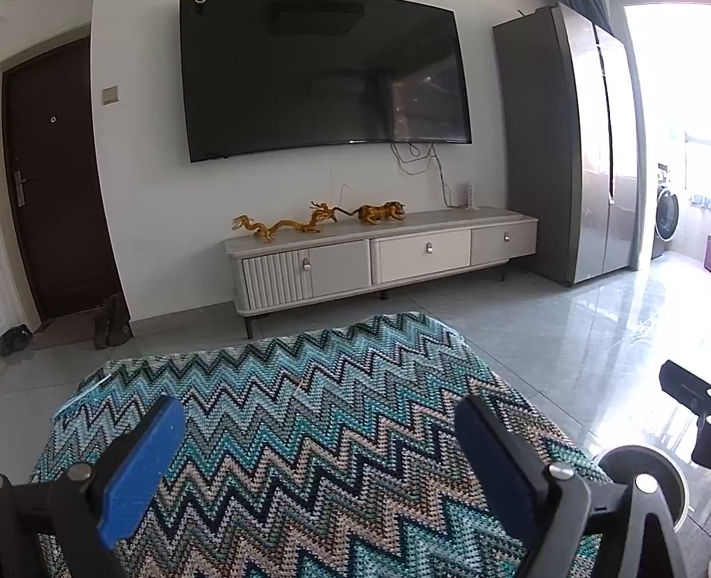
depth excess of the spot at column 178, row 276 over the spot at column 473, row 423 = 1.49 m
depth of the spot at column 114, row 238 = 1.42 m
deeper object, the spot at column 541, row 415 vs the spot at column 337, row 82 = the spot at column 337, row 82
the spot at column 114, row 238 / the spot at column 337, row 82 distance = 1.36 m
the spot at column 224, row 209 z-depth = 1.56 m
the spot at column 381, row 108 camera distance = 1.67 m
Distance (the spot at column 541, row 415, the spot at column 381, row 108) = 1.72 m
